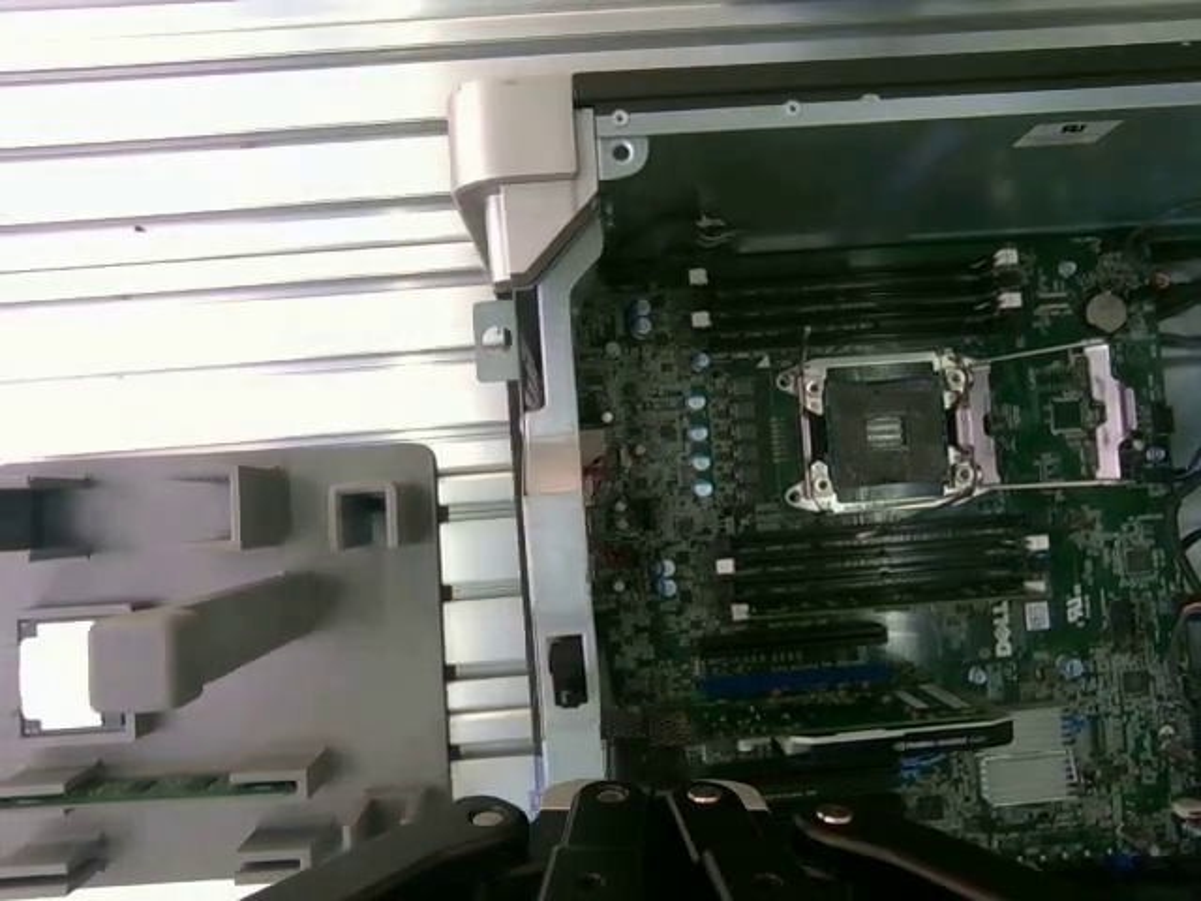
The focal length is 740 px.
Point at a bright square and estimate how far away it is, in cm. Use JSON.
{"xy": [53, 671], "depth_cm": 34.5}
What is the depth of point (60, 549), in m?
0.34
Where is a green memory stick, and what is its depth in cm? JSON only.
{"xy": [113, 789], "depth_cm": 34.6}
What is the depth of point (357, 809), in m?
0.35
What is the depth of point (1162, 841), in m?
0.36
